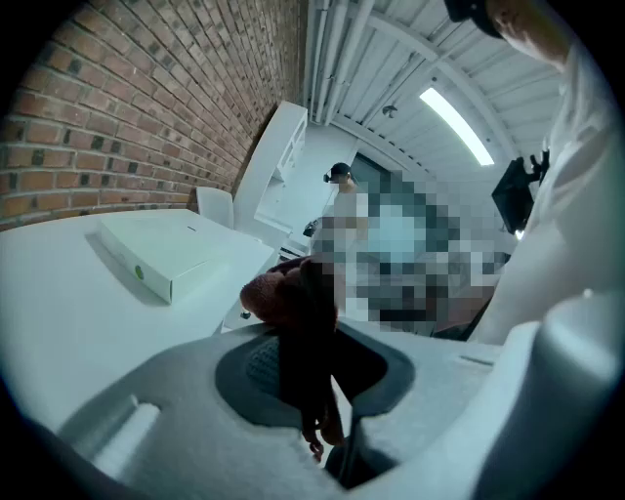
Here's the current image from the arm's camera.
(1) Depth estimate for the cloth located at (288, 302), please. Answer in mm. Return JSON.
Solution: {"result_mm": 95}
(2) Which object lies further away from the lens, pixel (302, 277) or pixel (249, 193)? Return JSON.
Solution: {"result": "pixel (249, 193)"}
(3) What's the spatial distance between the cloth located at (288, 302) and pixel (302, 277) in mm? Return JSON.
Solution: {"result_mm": 19}
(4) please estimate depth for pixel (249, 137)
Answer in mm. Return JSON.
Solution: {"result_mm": 1052}
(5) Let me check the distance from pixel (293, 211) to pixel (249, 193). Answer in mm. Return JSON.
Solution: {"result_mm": 1267}
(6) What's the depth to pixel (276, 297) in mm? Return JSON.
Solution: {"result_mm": 95}
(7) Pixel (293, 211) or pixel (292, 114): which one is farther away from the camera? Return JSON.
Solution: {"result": "pixel (293, 211)"}
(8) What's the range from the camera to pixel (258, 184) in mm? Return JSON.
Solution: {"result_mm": 1215}
